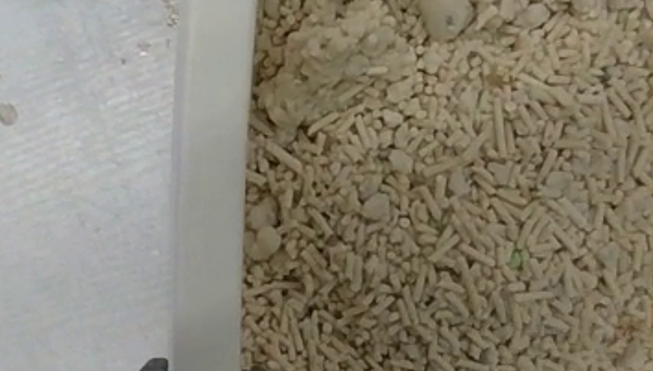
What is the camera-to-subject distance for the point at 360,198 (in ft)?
0.57

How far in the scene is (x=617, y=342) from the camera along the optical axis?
19.0 cm

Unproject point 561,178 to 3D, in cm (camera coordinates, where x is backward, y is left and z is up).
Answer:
(-18.3, -5.1, 0.1)

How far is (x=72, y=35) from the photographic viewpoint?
24.7cm

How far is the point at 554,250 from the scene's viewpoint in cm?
18.3

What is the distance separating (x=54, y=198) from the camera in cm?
24.8

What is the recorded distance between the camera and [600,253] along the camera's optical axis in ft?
0.61

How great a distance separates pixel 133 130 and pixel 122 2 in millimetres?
38

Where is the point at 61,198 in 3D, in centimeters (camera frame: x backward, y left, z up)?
(-24.9, 8.5, -0.4)

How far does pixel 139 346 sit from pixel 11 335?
0.139 feet

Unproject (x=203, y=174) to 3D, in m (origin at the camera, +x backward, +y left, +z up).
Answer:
(-0.110, 0.017, 0.001)

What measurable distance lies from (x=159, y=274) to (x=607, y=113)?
13.9cm

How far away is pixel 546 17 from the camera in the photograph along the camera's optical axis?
18.1cm

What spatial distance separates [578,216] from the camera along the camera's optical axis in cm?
18.4

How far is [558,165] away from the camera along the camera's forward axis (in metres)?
0.18

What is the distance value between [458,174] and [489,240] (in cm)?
1.6

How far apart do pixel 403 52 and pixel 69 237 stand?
0.425 ft
